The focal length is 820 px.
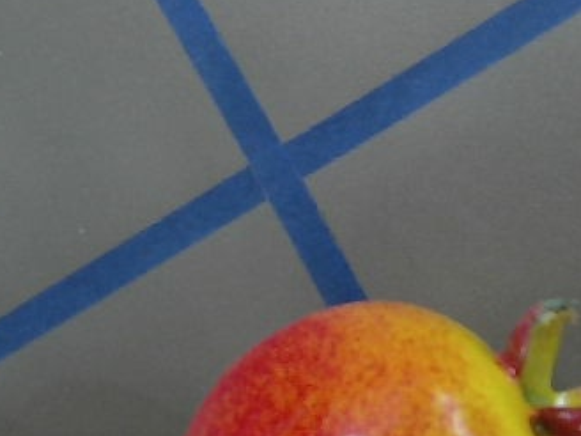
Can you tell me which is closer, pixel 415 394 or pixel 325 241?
pixel 415 394

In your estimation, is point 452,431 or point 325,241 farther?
point 325,241

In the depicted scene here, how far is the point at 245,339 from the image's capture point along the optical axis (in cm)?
20.6

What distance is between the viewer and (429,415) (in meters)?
0.141

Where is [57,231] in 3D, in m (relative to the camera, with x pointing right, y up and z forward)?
(-0.061, -0.003, 0.219)

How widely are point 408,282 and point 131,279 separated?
0.071m

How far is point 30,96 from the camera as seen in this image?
0.221m

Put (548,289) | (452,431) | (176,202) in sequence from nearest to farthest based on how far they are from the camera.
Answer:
(452,431) → (548,289) → (176,202)

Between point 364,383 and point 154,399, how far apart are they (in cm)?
8.4

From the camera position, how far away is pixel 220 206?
207 millimetres

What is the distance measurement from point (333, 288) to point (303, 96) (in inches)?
1.88

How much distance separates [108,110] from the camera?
21.5cm

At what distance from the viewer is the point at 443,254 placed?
0.194 metres

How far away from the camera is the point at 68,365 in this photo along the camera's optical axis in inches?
8.59

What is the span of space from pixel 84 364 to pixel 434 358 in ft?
0.346

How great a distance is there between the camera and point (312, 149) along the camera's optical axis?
0.201 meters

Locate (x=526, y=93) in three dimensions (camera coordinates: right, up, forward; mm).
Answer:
(55, 29, 188)

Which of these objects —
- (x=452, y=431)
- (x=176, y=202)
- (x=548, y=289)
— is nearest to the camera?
(x=452, y=431)

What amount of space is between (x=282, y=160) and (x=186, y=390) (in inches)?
2.47

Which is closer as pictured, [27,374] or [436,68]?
[436,68]

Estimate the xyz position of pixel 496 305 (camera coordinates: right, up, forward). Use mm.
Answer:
(48, -20, 191)

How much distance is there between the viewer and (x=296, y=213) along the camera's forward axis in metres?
0.202

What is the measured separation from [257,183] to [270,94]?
2.2 centimetres
